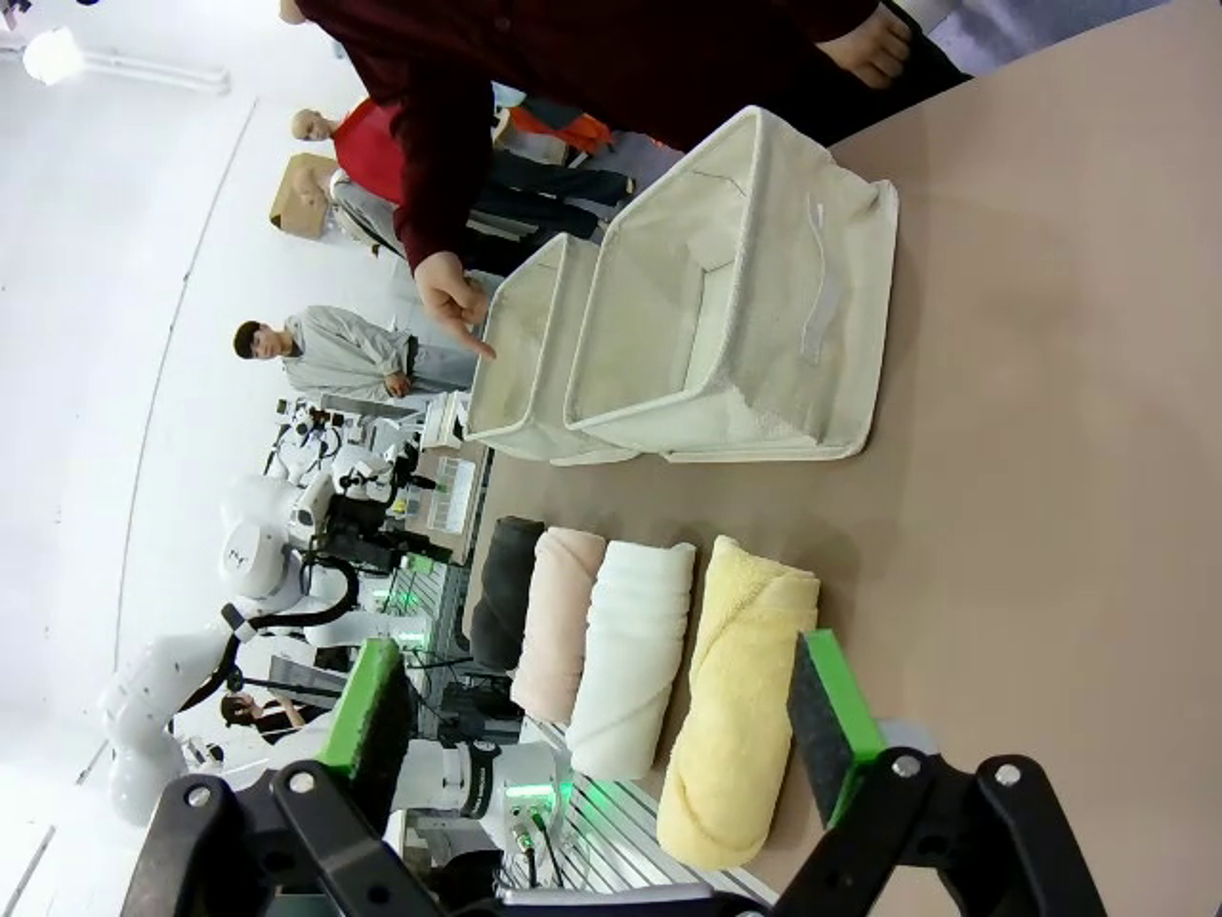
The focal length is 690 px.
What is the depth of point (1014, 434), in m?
0.348
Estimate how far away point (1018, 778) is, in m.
0.086
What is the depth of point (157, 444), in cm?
441.2
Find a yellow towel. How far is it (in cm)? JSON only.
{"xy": [732, 746], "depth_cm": 42.2}
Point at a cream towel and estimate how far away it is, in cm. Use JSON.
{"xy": [566, 554], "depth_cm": 73.0}
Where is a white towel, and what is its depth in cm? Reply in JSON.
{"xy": [642, 591], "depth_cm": 57.3}
